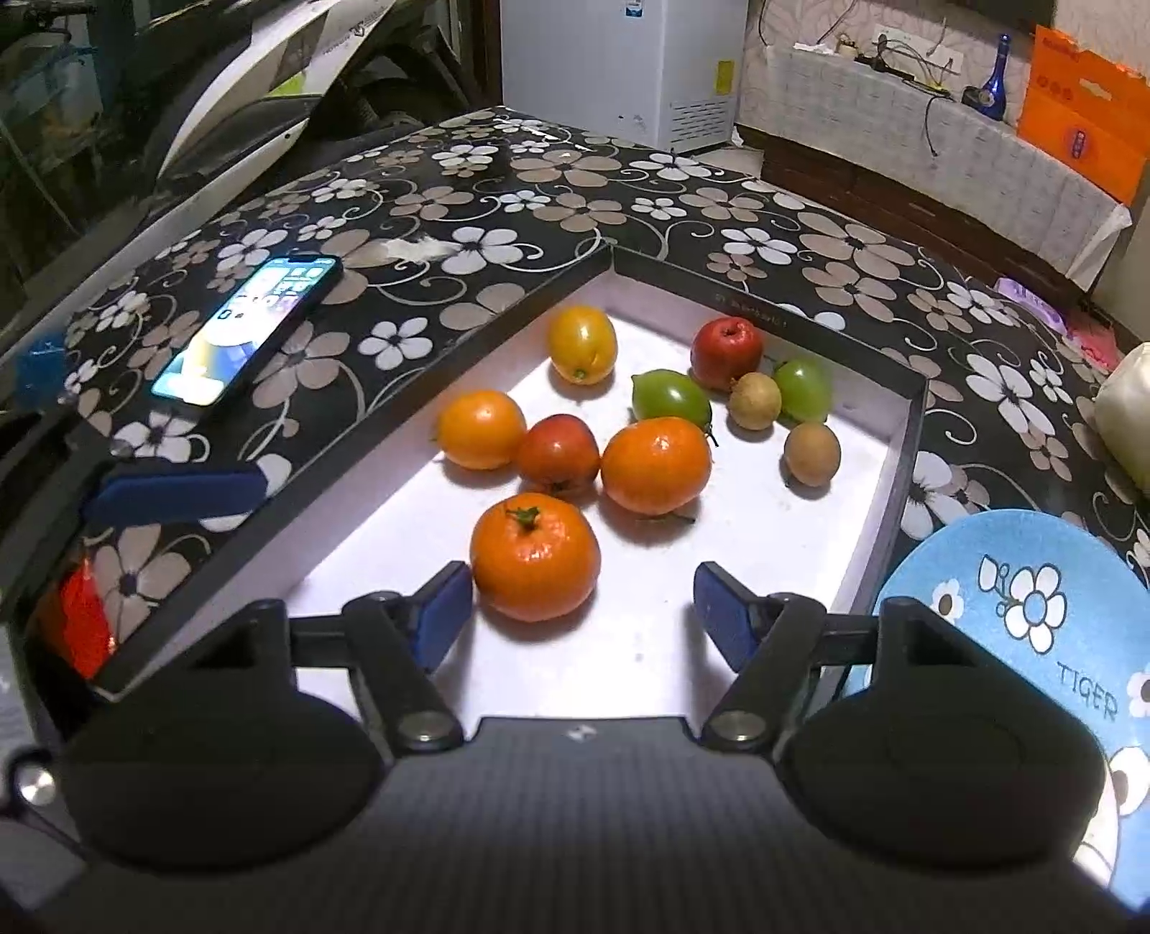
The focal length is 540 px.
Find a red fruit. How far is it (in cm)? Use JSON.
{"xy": [559, 455], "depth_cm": 19.0}
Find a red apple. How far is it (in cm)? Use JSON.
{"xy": [727, 352], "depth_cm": 23.1}
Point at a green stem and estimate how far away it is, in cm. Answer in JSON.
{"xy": [524, 517], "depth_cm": 15.9}
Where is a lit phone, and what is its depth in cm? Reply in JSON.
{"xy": [252, 327], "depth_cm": 27.8}
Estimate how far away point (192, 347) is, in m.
0.267
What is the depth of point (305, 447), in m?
0.230
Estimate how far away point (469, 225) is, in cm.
37.6
